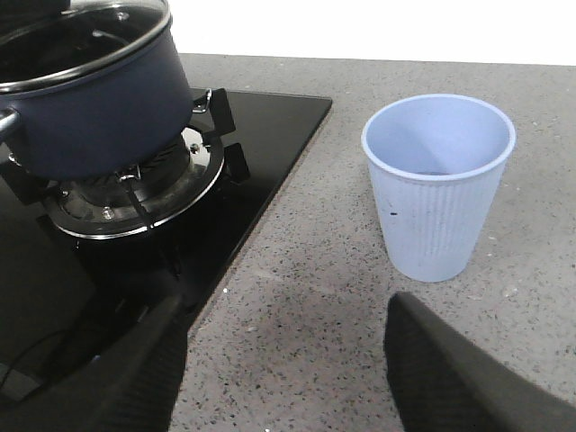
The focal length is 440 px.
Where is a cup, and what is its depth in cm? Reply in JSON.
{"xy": [438, 148], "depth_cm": 29.5}
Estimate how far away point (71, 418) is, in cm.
6.4
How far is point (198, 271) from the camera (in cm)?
34.3
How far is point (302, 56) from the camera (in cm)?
59.0
